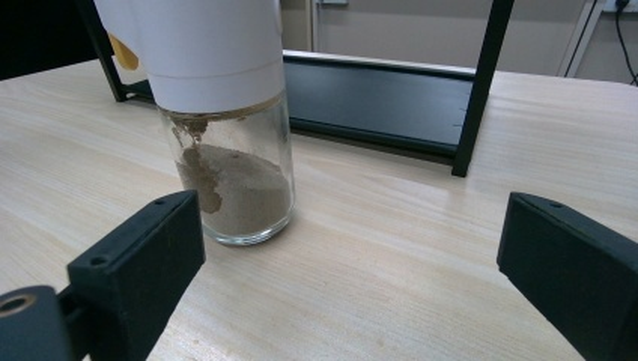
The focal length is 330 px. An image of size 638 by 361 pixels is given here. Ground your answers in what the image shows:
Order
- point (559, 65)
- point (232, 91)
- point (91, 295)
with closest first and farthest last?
point (91, 295) → point (232, 91) → point (559, 65)

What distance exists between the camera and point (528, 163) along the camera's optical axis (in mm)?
345

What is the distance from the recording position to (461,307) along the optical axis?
0.665 ft

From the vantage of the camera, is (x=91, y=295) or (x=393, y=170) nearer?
(x=91, y=295)

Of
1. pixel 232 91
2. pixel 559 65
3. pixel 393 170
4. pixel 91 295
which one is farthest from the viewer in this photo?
pixel 559 65

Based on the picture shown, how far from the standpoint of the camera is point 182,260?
84 mm

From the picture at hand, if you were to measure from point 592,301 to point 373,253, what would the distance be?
177 millimetres

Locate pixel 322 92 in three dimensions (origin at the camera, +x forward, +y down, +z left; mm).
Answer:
(483, -130, -6)

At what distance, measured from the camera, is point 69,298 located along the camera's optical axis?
2.38 inches

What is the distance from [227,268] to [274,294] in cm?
4.1

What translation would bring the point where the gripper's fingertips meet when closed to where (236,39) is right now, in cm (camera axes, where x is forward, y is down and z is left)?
(5.0, -7.7, 4.9)

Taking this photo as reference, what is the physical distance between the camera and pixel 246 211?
0.22m

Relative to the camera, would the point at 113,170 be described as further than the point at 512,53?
No

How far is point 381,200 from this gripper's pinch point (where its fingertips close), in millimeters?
188

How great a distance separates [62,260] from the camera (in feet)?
0.78

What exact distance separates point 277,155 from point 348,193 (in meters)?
0.10

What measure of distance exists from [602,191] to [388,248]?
0.22 m

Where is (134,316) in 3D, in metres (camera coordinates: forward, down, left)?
(0.065, 0.027, 0.037)

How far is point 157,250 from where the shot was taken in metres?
0.07

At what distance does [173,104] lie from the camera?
0.585 feet

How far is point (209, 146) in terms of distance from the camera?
0.624 ft

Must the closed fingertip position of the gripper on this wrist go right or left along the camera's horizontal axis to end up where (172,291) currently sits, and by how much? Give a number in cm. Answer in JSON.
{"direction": "left", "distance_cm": 4.4}

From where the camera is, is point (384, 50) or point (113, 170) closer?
point (113, 170)

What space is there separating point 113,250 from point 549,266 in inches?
3.81

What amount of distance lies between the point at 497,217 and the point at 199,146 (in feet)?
0.79

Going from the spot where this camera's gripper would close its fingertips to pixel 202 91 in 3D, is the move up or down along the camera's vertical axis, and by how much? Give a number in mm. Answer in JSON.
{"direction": "up", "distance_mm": 53}

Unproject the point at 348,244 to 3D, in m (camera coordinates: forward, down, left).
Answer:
(0.249, 0.049, -0.023)
